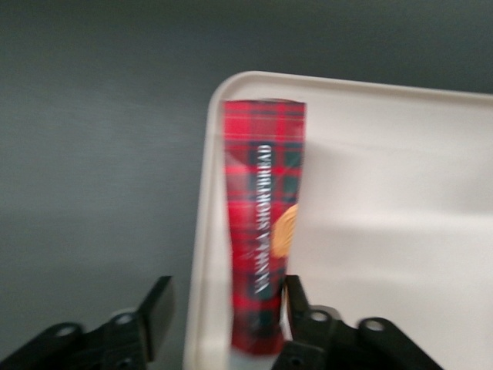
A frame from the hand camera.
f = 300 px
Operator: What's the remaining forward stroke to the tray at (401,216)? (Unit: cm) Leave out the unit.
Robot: 8.8
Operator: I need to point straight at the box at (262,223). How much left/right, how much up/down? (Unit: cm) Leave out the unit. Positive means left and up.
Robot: (-1.8, 4.0)
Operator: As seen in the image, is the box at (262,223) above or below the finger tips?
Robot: above
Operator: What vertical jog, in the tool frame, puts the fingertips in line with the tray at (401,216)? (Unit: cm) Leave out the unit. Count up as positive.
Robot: 1.5
